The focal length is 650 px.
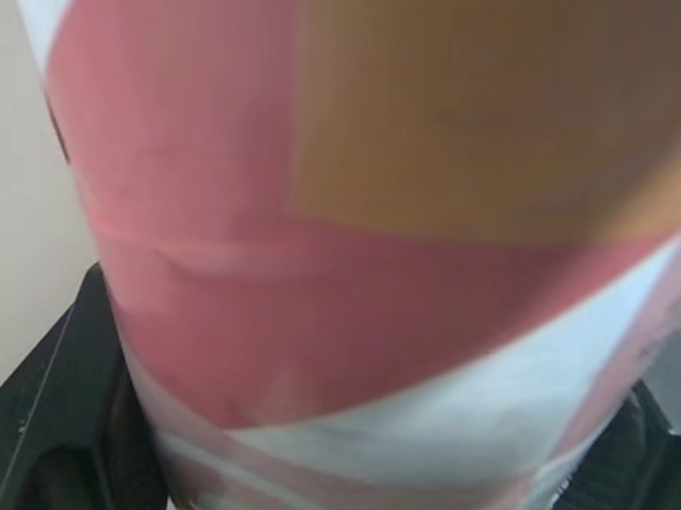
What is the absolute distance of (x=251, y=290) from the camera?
57 millimetres

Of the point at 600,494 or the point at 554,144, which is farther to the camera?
the point at 600,494

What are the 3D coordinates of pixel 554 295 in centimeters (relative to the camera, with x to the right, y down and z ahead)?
(1.7, 0.3, 5.6)

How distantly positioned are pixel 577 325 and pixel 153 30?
43 mm

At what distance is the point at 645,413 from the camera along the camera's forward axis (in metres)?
0.07

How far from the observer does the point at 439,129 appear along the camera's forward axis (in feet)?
0.15

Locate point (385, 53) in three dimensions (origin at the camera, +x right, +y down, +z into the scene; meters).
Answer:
(0.003, -0.013, 0.043)

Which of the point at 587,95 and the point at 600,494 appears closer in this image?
the point at 587,95

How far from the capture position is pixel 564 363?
0.203 feet

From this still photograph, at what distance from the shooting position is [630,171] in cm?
4.8

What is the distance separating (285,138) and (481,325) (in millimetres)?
23

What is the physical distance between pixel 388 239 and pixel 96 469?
3.4 cm

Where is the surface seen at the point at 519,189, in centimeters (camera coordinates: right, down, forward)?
(1.3, -0.5, 4.8)

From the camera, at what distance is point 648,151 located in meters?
0.05

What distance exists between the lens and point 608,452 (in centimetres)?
6.9

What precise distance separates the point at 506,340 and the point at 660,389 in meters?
0.02

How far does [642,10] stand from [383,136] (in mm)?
18

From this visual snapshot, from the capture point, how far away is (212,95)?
0.152 ft

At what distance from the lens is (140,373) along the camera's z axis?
2.44 inches
